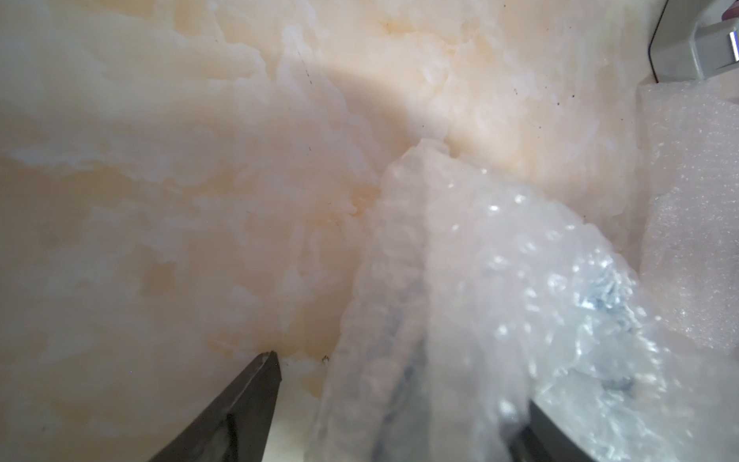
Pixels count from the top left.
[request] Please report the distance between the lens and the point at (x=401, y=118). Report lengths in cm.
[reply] 11.7 centimeters
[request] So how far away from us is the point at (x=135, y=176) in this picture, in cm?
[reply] 7.7 centimeters
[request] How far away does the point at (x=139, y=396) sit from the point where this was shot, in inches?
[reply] 3.2 inches
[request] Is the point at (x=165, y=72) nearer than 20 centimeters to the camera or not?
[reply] yes
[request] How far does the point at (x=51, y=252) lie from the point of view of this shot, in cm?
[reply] 7.0 centimeters
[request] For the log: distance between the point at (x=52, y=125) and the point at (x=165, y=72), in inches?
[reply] 1.2 inches
